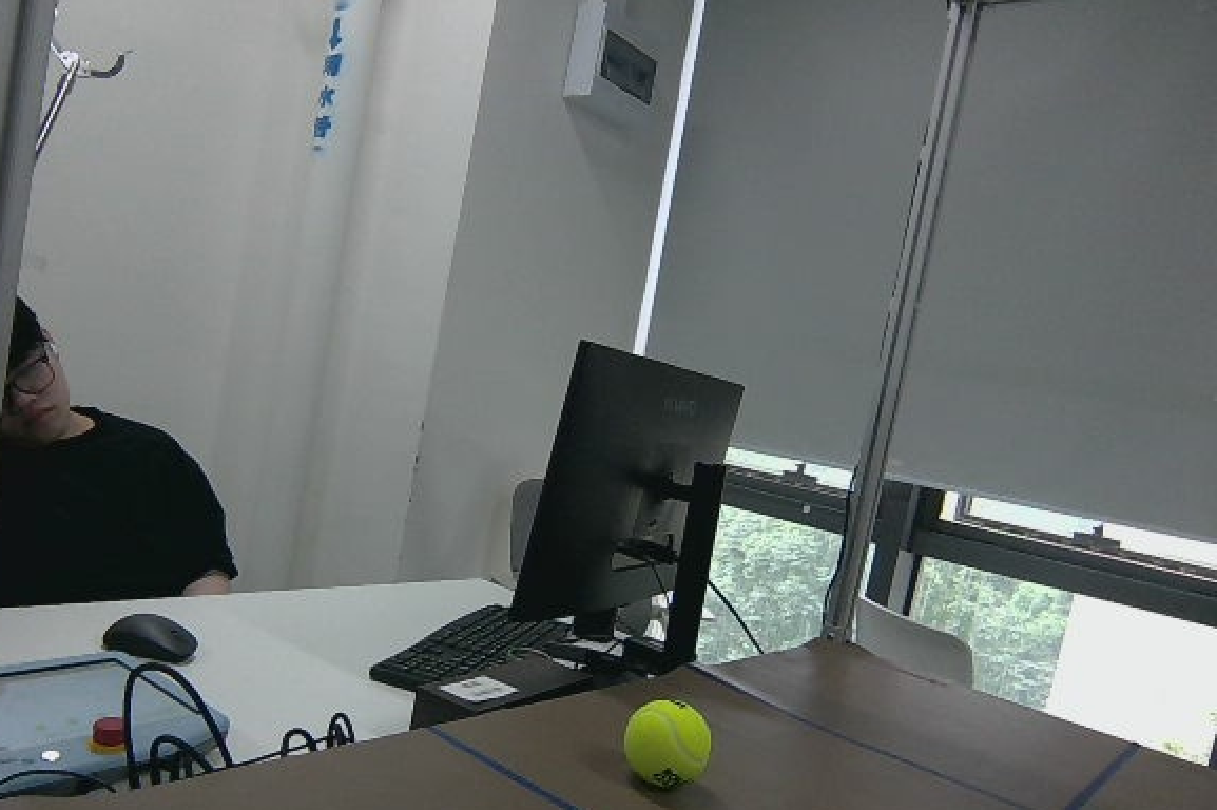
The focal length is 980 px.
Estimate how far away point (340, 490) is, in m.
2.582
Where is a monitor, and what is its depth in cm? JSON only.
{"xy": [629, 500], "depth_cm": 122.3}
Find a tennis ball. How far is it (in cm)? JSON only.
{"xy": [665, 741], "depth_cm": 75.8}
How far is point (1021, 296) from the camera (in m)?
2.507
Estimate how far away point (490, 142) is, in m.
2.440
